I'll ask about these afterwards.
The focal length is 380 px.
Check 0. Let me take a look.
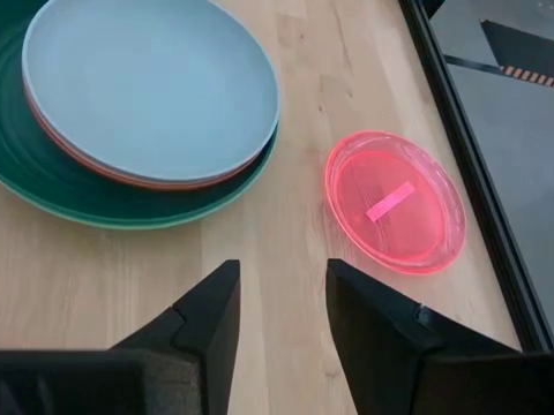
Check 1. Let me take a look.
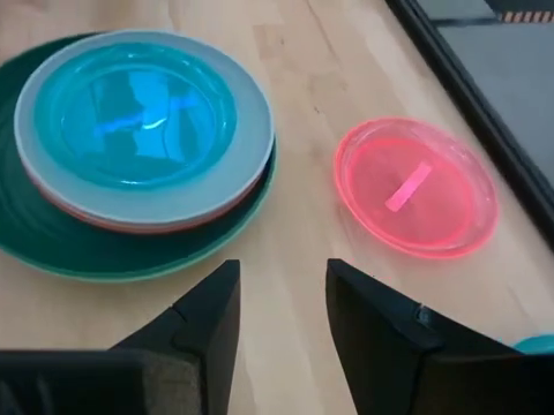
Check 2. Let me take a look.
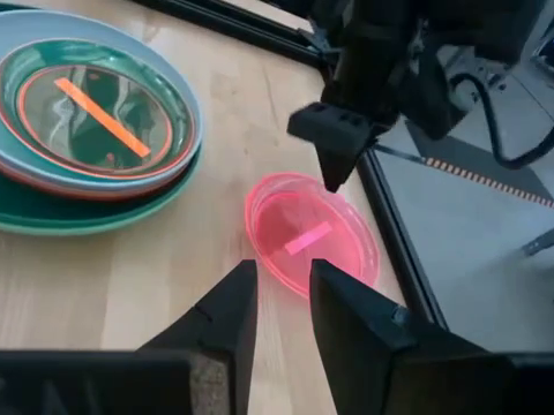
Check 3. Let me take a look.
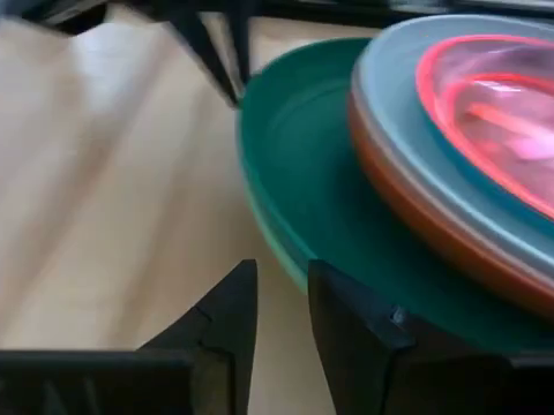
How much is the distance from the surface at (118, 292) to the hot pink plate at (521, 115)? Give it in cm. A string stretched from the surface at (118, 292) to the hot pink plate at (521, 115) would measure 19.8 cm.
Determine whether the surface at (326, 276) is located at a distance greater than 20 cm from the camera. Nope.
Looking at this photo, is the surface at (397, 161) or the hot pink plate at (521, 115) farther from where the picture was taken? Measured from the camera, the farther of the surface at (397, 161) and the hot pink plate at (521, 115) is the hot pink plate at (521, 115).
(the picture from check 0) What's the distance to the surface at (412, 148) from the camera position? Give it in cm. The camera depth at the surface at (412, 148) is 41.9 cm.
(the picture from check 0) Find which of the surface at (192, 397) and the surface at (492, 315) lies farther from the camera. Ranking the surface at (192, 397) and the surface at (492, 315) by depth, the farther comes out as the surface at (492, 315).
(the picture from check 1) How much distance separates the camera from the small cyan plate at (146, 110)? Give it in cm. Looking through the camera, the small cyan plate at (146, 110) is about 30.3 cm away.
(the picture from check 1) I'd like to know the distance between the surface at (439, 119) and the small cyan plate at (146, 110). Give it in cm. The vector from the surface at (439, 119) to the small cyan plate at (146, 110) has a length of 31.0 cm.
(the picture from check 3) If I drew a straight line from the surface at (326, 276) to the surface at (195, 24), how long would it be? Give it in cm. A straight line from the surface at (326, 276) to the surface at (195, 24) would be 15.1 cm long.
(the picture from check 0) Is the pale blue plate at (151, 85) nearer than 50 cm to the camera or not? Yep.
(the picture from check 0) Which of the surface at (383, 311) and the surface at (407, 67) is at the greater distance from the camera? Of the surface at (383, 311) and the surface at (407, 67), the one farther from the camera is the surface at (407, 67).
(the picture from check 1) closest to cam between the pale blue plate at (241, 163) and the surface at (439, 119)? Out of the pale blue plate at (241, 163) and the surface at (439, 119), closest to the camera is the pale blue plate at (241, 163).
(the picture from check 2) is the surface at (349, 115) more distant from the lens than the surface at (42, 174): Yep.
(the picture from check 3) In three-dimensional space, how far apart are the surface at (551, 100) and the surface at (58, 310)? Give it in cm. Between the surface at (551, 100) and the surface at (58, 310), the distance is 24.5 cm.
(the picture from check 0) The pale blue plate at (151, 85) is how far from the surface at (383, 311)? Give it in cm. From the surface at (383, 311) to the pale blue plate at (151, 85) it is 27.5 cm.
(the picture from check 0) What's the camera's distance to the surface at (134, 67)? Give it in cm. Seen from the camera, the surface at (134, 67) lies at a depth of 29.0 cm.
